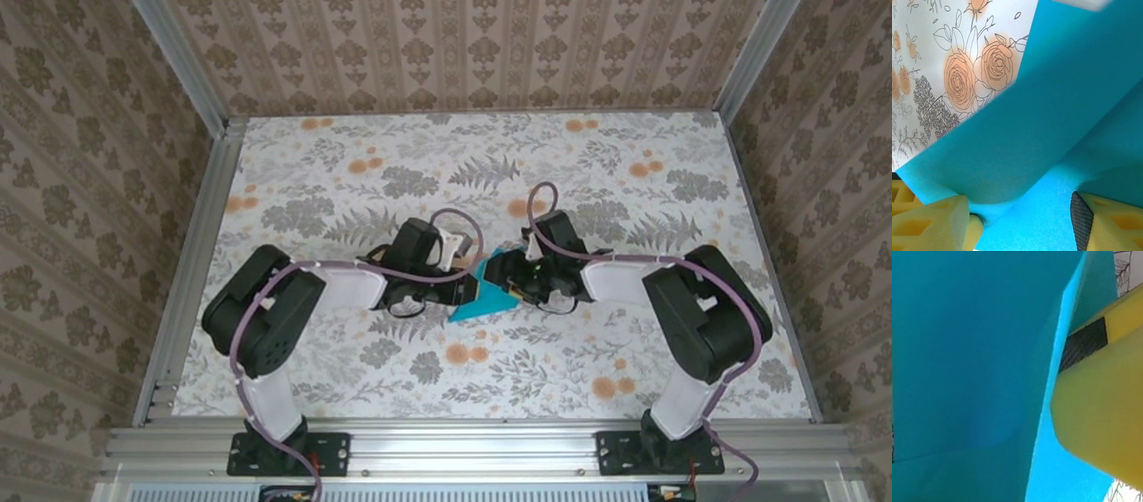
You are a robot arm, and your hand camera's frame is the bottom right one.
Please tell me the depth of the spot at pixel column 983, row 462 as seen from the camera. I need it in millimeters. About 111 mm.
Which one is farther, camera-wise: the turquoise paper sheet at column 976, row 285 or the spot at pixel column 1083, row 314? The spot at pixel column 1083, row 314 is the more distant one.
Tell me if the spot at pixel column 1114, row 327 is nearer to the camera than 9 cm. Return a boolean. false
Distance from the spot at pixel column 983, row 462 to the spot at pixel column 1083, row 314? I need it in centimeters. Best guess: 7 cm.
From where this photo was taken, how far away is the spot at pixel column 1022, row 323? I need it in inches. 5 in or so.
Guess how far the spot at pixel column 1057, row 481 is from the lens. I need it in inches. Looks like 5 in.
